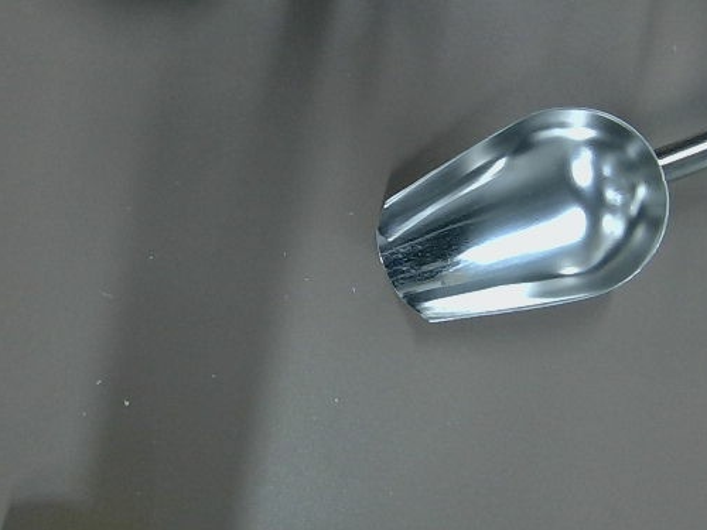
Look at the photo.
For this image, determine the depth of the spot at (632,36). 358 mm.
Give the depth of the spot at (542,339) relative to the camera. 372 mm.
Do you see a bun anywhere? No.
What is the true 3D distance from the spot at (112,321) to the steel scoop at (530,218)? 239 mm.
